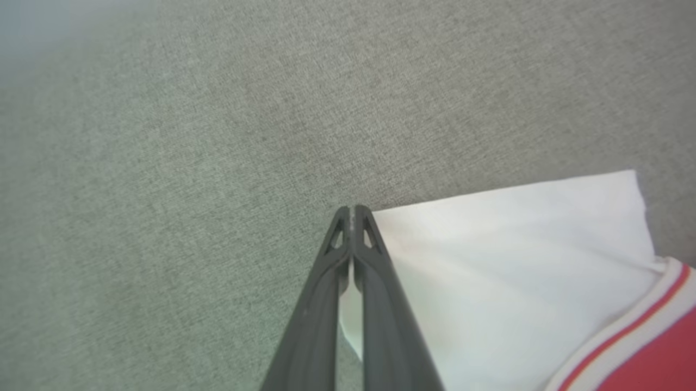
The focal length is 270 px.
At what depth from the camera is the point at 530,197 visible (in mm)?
115

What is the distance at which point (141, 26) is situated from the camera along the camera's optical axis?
121mm

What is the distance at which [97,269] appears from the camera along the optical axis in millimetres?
107

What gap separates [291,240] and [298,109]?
0.191 feet

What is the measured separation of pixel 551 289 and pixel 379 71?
123mm

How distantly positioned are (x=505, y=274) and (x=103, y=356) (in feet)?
0.574

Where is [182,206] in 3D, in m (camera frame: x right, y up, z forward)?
(-0.071, 0.001, 0.111)

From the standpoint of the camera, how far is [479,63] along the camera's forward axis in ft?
0.397

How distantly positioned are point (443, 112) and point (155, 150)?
13.0 centimetres

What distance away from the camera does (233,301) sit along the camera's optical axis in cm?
10.8

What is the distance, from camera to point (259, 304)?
0.108 meters

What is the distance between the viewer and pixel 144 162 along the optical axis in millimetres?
112

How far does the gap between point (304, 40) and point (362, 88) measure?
0.036 meters

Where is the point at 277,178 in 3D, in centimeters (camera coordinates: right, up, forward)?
(-3.1, 1.3, 11.3)

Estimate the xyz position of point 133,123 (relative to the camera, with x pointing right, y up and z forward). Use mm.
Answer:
(-97, 38, 115)

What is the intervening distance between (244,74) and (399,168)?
0.082 m

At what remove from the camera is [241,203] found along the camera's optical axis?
111mm

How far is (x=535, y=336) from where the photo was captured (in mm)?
108
